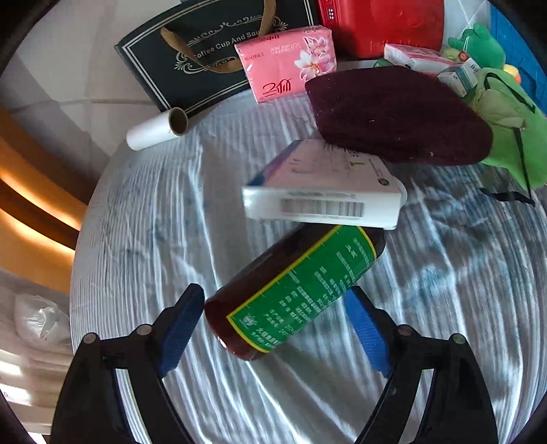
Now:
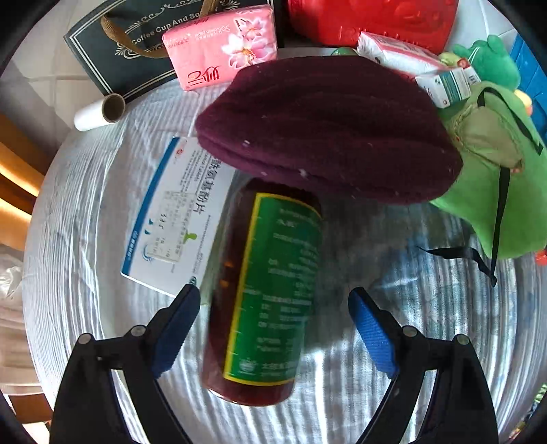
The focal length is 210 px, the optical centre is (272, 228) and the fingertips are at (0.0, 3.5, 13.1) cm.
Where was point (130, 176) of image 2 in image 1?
[231, 174]
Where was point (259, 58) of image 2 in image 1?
[324, 72]
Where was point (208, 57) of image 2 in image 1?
[282, 70]
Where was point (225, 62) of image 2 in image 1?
[296, 75]
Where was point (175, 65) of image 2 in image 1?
[251, 77]
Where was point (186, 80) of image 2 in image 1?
[260, 91]
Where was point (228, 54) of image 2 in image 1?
[300, 68]
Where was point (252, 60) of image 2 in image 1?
[318, 73]
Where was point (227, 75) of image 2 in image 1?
[297, 87]
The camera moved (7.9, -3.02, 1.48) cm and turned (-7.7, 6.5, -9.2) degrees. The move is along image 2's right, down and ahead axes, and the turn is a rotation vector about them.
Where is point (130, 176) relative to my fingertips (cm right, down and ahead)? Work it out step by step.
In image 1: (231, 174)
Lens distortion: too large to triangulate
Depth by eye: about 14.8 cm
Right of the camera: about -12.4 cm
Down from the camera: about -4.5 cm
From the fingertips = (right, down, depth) - fingertips = (-12.4, -4.5, 14.8) - (0.0, 3.5, 13.1) = (-12.4, -8.0, 1.7) cm
Is that point where the fingertips would close? no
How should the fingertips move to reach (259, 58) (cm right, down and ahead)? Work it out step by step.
In image 1: (324, 72)
Lens distortion: too large to triangulate
Depth by eye: about 16.0 cm
Right of the camera: about -1.3 cm
Down from the camera: about -17.2 cm
From the fingertips = (right, down, depth) - fingertips = (-1.3, -17.2, 16.0) - (0.0, 3.5, 13.1) = (-1.3, -20.7, 2.9) cm
Is that point where the fingertips would close? no
